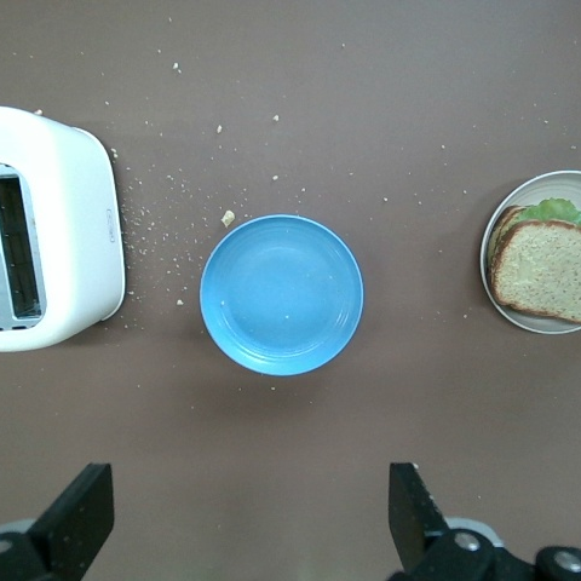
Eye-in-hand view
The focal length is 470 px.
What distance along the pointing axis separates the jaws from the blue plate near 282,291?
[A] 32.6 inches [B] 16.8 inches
B
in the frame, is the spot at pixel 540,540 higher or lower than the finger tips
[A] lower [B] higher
A
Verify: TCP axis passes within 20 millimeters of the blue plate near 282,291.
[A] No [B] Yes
A
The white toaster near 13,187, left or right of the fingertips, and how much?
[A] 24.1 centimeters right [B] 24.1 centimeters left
B
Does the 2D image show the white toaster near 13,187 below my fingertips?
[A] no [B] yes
A
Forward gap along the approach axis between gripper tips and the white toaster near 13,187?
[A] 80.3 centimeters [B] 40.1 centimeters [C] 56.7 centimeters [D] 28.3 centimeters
D
